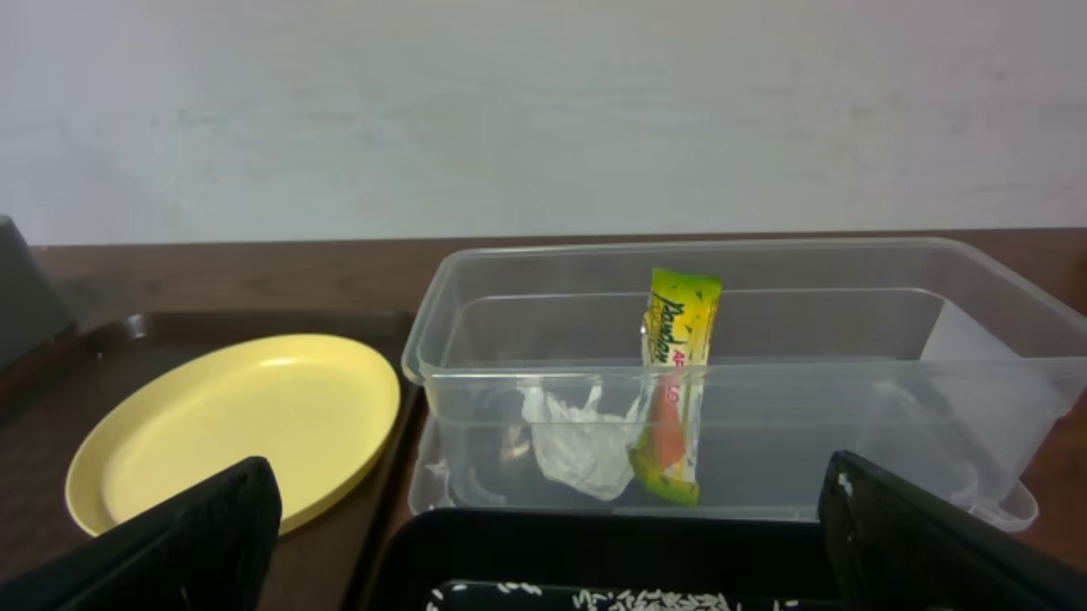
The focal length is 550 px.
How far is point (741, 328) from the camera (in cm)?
36.6
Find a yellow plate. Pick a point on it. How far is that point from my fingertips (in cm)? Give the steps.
Where the fingertips would meet: at (537, 505), depth ≈ 9.5 cm
Yellow plate: at (289, 397), depth ≈ 38.2 cm
Ahead = object depth − fingertip depth = 38.2 − 9.5 = 28.7 cm
Right of the fingertips ≈ -17.3 cm
Down from the fingertips ≈ 3.1 cm
Distance = √(ahead² + right² + down²) = √(28.7² + (-17.3)² + 3.1²) = 33.7 cm
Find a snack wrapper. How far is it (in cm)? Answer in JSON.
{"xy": [676, 325], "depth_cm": 32.4}
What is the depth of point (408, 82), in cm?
54.8
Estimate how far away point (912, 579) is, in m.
0.07
